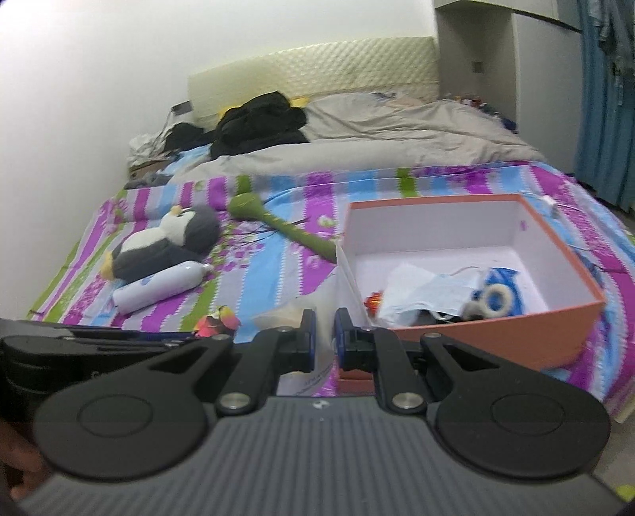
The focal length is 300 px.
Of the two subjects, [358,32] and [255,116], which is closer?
[255,116]

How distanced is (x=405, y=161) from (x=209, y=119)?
1721 mm

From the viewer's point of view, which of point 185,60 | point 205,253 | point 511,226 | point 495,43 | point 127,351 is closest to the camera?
point 127,351

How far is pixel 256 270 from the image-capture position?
0.607m

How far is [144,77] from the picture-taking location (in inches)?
69.55

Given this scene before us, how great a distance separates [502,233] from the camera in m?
0.518

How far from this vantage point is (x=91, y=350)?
3.36 inches

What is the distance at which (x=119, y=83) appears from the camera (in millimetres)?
1523

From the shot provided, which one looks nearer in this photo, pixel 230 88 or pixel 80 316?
pixel 80 316

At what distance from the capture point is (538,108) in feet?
4.885

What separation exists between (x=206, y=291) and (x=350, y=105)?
3.341ft

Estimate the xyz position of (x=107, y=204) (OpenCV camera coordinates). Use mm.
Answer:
(-866, -166, 948)

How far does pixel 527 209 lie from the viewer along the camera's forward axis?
0.442m

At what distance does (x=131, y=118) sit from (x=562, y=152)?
3.351 m

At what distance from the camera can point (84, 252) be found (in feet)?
2.672

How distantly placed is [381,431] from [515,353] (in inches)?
12.66

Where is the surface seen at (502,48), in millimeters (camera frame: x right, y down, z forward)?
(1240, -1362, 1405)

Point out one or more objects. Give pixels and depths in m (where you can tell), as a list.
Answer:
- tape roll (496, 296): 0.373 m
- white bottle (159, 288): 0.553 m
- plush penguin (167, 246): 0.624 m
- orange box (496, 322): 0.252 m
- face mask (429, 290)
- striped bedspread (254, 274): 0.594 m
